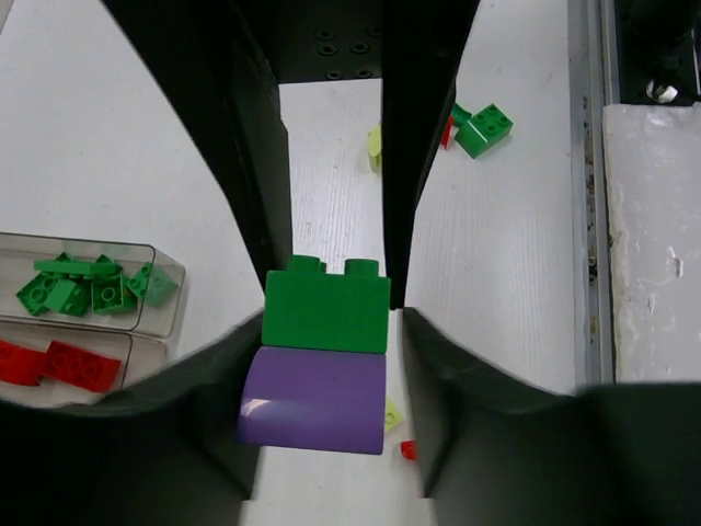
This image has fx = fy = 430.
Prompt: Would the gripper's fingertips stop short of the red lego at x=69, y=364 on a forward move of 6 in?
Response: No

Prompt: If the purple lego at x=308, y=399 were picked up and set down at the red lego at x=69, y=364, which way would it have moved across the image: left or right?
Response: Left

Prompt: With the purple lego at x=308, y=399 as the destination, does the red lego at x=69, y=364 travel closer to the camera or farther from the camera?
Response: Closer

